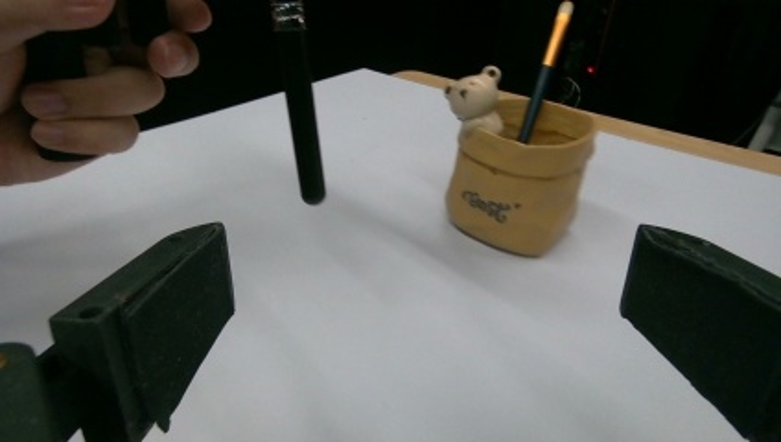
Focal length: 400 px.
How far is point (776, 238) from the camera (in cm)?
25.5
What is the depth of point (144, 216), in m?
0.311
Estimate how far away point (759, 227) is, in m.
0.265
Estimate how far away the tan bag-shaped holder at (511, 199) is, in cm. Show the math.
Physical size ≈ 7.2 cm
Edge pixels: (456, 156), (577, 190)
Apparent size = √((577 - 456)² + (190 - 156)²) = 126 px
Distance = focal length × physical size / apparent size = 400 × 7.2 / 126 = 22.9 cm
